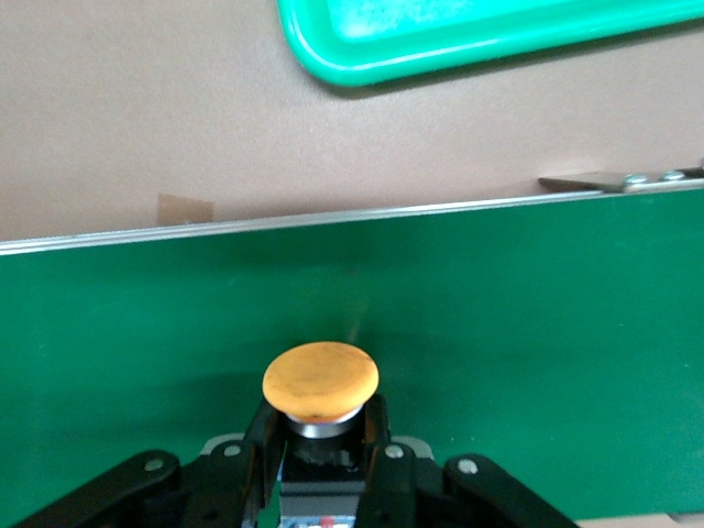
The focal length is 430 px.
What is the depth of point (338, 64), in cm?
18.5
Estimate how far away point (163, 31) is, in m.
0.20
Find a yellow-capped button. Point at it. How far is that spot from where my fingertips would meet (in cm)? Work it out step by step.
Where the fingertips would meet: pixel (326, 420), depth ≈ 16.4 cm
Yellow-capped button: pixel (316, 382), depth ≈ 14.2 cm
Forward = object depth − fingertip depth = 14.2 − 16.4 = -2.2 cm
Right of the fingertips ≈ -0.2 cm
Down from the fingertips ≈ -2.1 cm
Total distance = √(forward² + right² + down²) = √((-2.2)² + (-0.2)² + (-2.1)²) = 3.0 cm
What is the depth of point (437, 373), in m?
0.17
